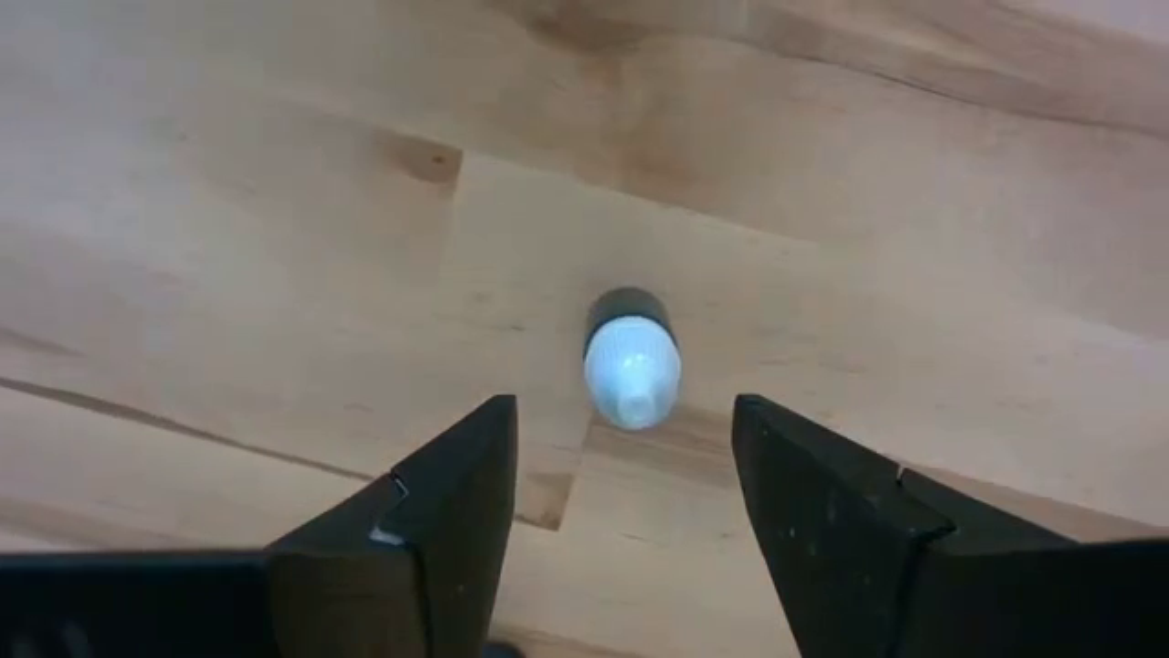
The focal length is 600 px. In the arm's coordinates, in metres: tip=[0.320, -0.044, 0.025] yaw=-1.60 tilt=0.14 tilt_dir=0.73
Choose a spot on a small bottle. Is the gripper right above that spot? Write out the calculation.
Small bottle: at (629, 359)
Spot straight below the gripper: (638, 429)
Error right in the picture ≈ -0.002 m
Error up in the picture ≈ 0.013 m
Picture right, in the arm's axes = (cos(yaw), sin(yaw)) = (cos(-1.60), sin(-1.60)) = (-0.029, -1.000)
Picture up, in the arm's axes = (-sin(yaw), cos(yaw)) = (1.000, -0.029)
Move = error right × picture right + error up × picture up = -0.002 × (-0.029, -1.000) + 0.013 × (1.000, -0.029) = (0.013, 0.002) m
Goal = tip + move = (0.320, -0.044) + (0.013, 0.002) = (0.333, -0.042) m
Length of the move = √(0.013² + 0.002²) = 0.013 m
Lined up (within 0.02 m)? 0.013 < 0.02, so yes
